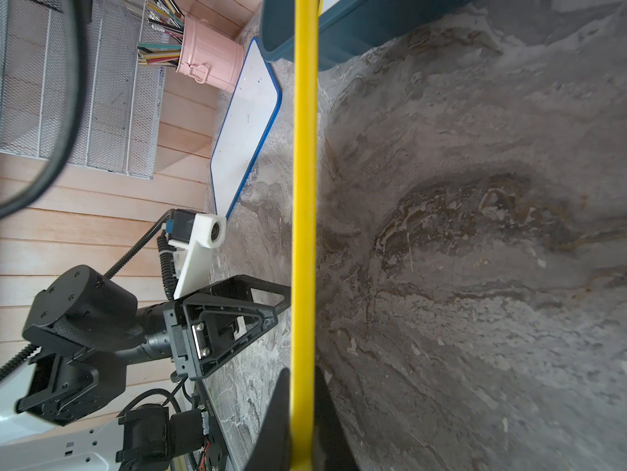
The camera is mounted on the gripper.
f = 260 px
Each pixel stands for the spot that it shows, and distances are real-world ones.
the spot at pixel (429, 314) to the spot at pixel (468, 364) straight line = 33 mm
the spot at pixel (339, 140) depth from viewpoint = 271 mm
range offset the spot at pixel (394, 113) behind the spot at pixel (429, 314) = 36 mm
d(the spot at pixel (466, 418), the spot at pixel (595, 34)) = 195 mm
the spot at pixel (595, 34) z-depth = 129 mm
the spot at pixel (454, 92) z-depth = 179 mm
